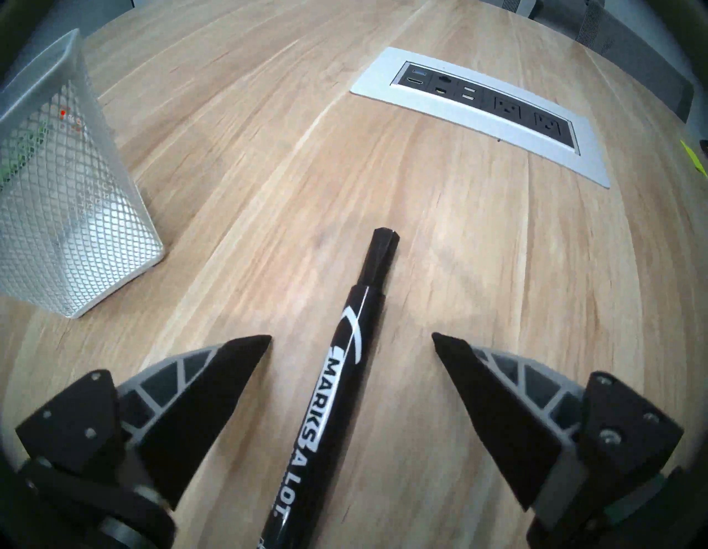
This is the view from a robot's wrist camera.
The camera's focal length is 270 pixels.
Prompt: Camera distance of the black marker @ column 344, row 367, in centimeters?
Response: 10.6 centimetres

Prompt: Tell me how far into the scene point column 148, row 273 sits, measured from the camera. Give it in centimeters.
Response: 13.7 centimetres

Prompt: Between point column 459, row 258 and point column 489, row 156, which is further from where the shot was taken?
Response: point column 489, row 156

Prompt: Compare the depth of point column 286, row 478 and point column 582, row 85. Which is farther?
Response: point column 582, row 85

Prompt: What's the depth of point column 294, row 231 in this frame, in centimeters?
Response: 15.4 centimetres

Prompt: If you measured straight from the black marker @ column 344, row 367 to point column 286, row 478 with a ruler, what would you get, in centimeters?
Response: 4.5 centimetres

